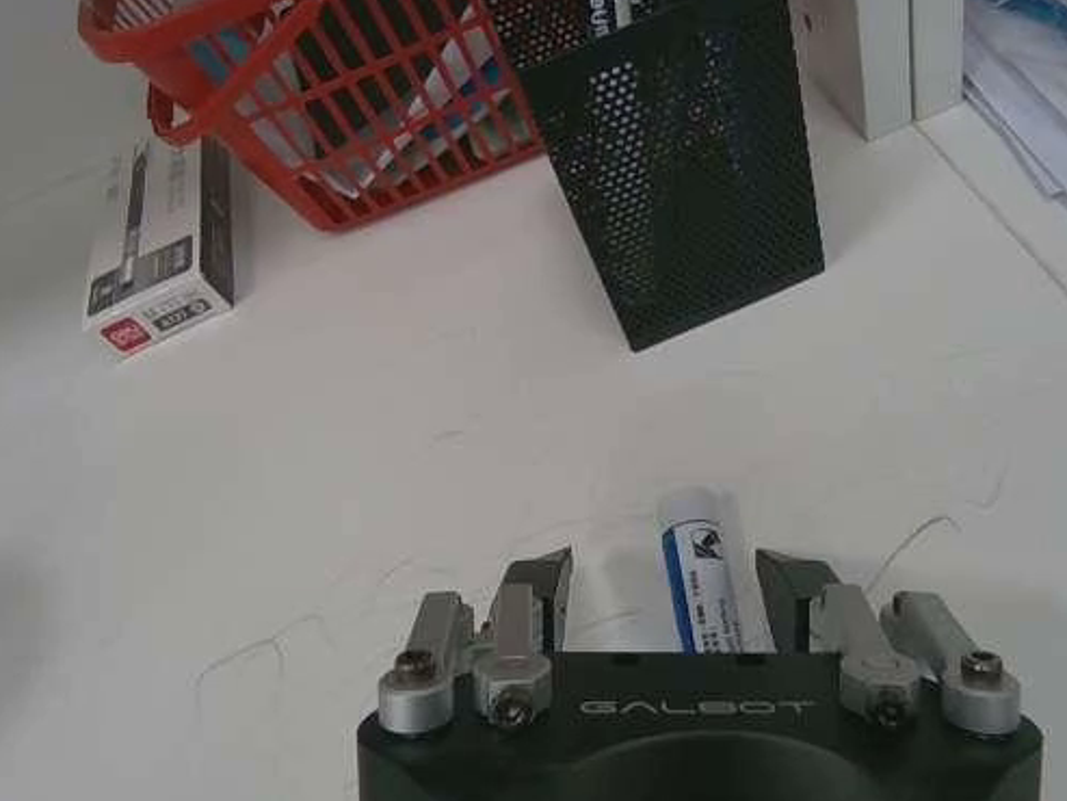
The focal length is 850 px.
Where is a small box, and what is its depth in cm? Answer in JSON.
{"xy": [150, 250], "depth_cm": 37.7}
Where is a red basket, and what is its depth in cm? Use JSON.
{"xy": [293, 55], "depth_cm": 30.0}
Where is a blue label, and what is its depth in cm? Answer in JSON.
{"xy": [706, 576], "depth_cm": 21.9}
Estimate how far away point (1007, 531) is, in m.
0.219
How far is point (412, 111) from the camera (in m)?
0.337
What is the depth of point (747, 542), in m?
0.237
